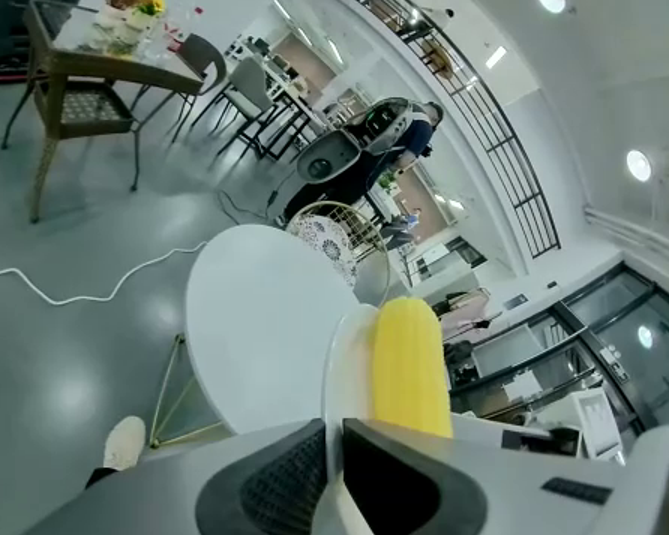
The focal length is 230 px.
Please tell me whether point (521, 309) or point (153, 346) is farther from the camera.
point (521, 309)
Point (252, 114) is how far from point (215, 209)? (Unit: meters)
about 0.99 meters
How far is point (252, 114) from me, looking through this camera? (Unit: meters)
about 1.77 meters
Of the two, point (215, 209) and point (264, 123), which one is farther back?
point (264, 123)
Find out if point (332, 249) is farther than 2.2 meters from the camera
nope
